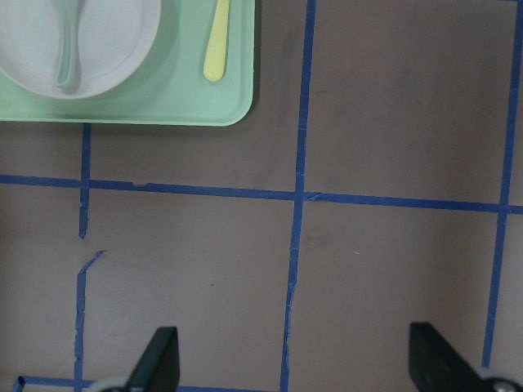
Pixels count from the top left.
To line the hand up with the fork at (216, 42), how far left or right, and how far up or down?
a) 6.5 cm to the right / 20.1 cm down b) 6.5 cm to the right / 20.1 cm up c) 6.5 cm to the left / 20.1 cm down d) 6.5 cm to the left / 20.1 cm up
d
